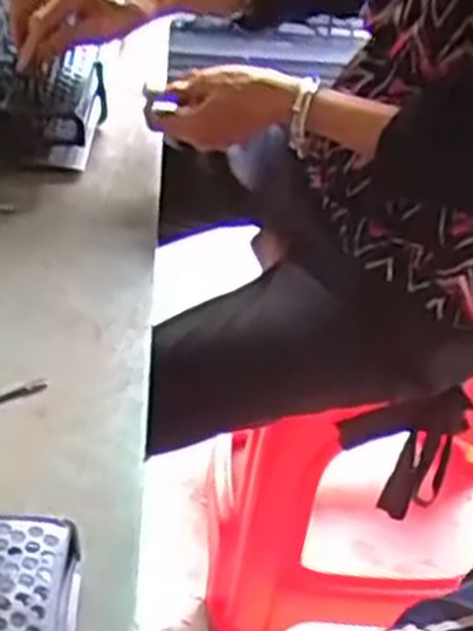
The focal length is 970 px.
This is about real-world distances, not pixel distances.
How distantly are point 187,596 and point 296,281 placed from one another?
56.4cm

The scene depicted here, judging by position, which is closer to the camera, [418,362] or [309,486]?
[418,362]

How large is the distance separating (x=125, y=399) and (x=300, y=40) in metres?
1.590

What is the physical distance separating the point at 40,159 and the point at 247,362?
276mm

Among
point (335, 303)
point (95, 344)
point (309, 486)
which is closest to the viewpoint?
point (95, 344)

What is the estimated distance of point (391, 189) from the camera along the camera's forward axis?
91.1cm

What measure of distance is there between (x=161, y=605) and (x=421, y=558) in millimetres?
365

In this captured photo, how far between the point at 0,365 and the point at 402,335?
14.24 inches

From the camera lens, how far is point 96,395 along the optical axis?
0.699m

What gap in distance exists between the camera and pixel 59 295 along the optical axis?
78.9 centimetres

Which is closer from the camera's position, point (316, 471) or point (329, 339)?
point (329, 339)

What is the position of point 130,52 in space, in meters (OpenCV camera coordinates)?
(-0.113, -0.277, 1.055)

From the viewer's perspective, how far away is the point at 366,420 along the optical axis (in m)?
0.997

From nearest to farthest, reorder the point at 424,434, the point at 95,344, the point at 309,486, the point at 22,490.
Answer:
the point at 22,490
the point at 95,344
the point at 424,434
the point at 309,486

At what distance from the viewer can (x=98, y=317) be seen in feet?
2.536

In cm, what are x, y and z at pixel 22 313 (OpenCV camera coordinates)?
(-17.1, -0.2, 76.7)

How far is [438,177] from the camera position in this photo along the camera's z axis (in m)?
0.906

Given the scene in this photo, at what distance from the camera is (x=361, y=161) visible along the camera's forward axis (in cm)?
85.5

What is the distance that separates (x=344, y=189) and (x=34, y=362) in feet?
1.173

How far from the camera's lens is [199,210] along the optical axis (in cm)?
115.1

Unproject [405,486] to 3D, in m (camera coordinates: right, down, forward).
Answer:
(0.175, 0.177, 1.008)

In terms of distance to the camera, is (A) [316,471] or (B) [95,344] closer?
(B) [95,344]

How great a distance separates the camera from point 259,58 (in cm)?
213.8
